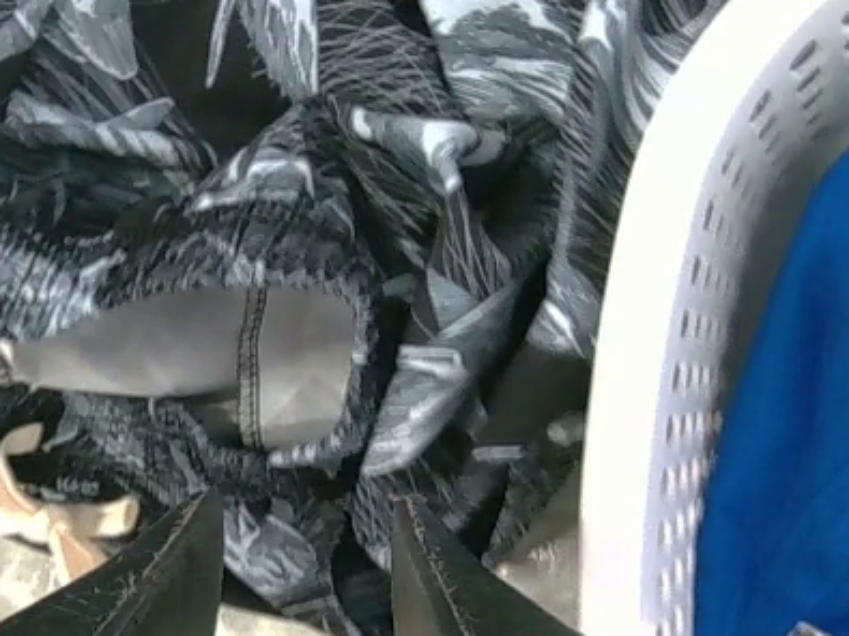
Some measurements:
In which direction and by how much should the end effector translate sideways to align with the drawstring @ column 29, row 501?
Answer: Left: 0.102m.
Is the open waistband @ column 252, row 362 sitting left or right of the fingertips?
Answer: Left.
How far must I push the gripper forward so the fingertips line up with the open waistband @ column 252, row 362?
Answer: 0.105m.
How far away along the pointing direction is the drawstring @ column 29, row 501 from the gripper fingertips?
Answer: 0.082m.
